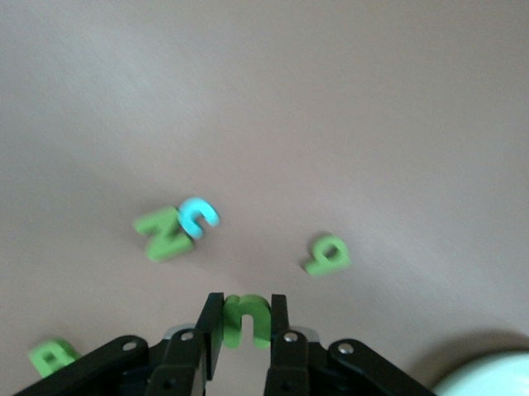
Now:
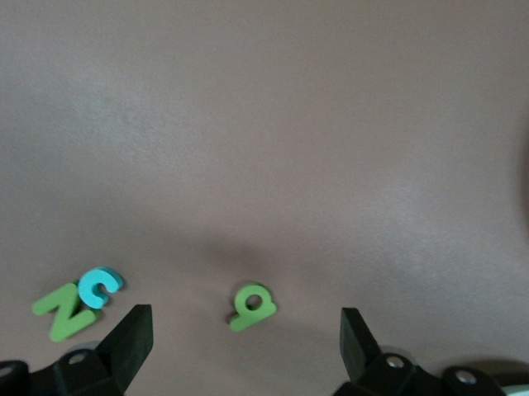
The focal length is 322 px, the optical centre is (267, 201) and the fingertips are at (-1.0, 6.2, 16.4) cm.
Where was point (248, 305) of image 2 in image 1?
[324, 255]
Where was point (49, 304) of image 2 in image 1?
[148, 222]
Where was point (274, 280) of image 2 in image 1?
[350, 237]
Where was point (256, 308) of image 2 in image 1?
[331, 259]
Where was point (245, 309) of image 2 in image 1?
[322, 258]
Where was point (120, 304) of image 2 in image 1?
[212, 238]
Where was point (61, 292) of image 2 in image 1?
[161, 213]
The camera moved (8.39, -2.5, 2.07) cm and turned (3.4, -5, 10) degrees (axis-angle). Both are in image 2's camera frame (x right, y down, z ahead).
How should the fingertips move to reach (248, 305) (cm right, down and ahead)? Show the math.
Same point in image 1: (324, 255)
Lens distortion: small
Corrected for the turn = (324, 255) rotated by (-3.4, 5, -10) degrees = (365, 263)
Parallax in x = 365 - 248 = 117 px
Pixels from centre = 365 - 267 = 98 px
Depth = (focal length * move right - pixels from centre * move ahead) / parallax = (322 * 8.39 - 98 * 2.07) / 117 = (2701.58 - 202.86) / 117 = 2498.72 / 117 = 21.4 cm
Right of the camera = (x - centre x) * depth / focal length = (248 - 267) * 21.4 / 322 = -1.3 cm
Down from the camera = (y - centre y) * depth / focal length = (305 - 201) * 21.4 / 322 = 6.9 cm
Offset = (right, down, depth) - fingertips = (-1.3, 6.9, 21.4) - (-1.0, 6.2, 16.4) = (-0.3, 0.7, 5.0) cm
Would closing now pinch that exact spot? no
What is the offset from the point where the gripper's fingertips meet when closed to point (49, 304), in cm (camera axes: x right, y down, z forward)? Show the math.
Same point in image 1: (148, 222)
Lens distortion: small
Corrected for the turn = (148, 222) rotated by (-3.4, 5, -10) degrees = (185, 258)
Parallax in x = 185 - 49 = 136 px
Pixels from centre = 185 - 267 = -82 px
Depth = (focal length * move right - pixels from centre * move ahead) / parallax = (322 * 8.39 - (-82) * 2.07) / 136 = (2701.58 - (-169.74)) / 136 = 2871.32 / 136 = 21.1 cm
Right of the camera ~ -14.5 cm
Down from the camera ~ 6.9 cm
Offset = (right, down, depth) - fingertips = (-14.5, 6.9, 21.1) - (-1.0, 6.2, 16.4) = (-13.5, 0.7, 4.7) cm
Would closing now pinch that exact spot? no
